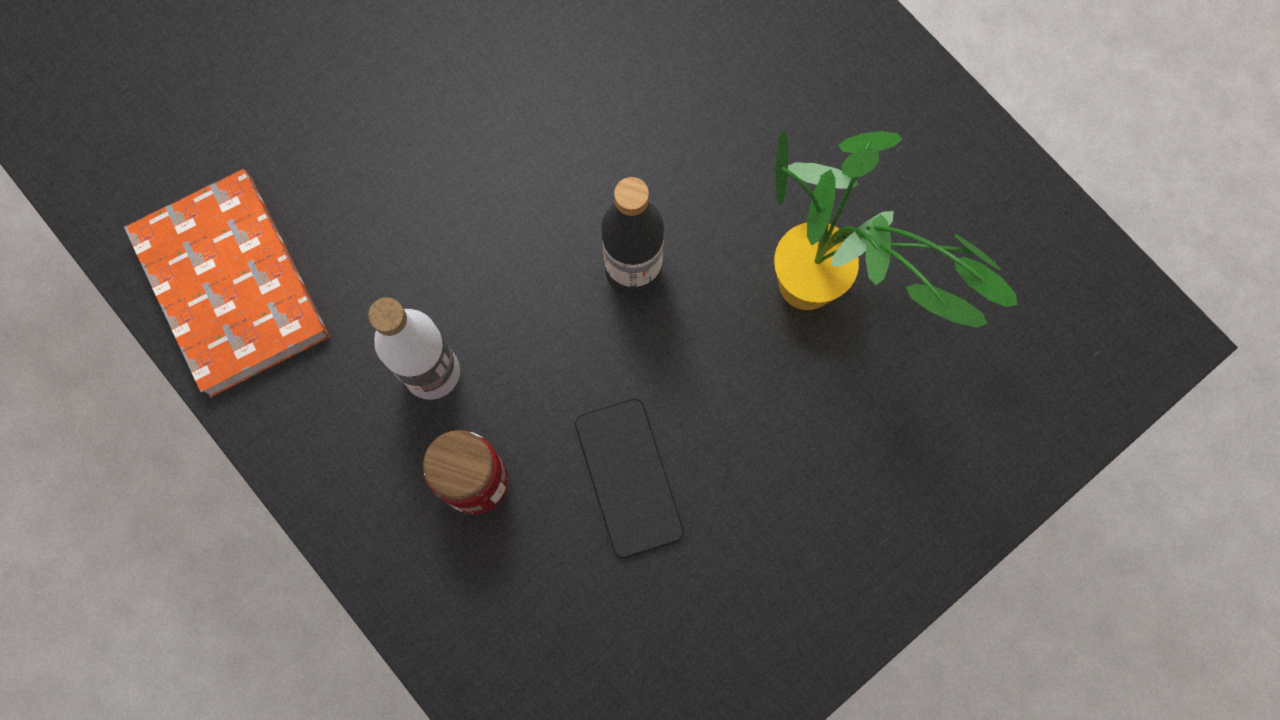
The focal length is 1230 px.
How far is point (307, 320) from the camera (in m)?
1.27
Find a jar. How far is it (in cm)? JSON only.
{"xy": [465, 472], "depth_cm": 113.6}
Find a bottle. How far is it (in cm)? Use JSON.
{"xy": [413, 349], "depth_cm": 112.0}
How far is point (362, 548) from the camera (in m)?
1.25
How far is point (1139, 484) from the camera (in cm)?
202.4
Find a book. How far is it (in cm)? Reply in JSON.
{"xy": [226, 283], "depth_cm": 127.7}
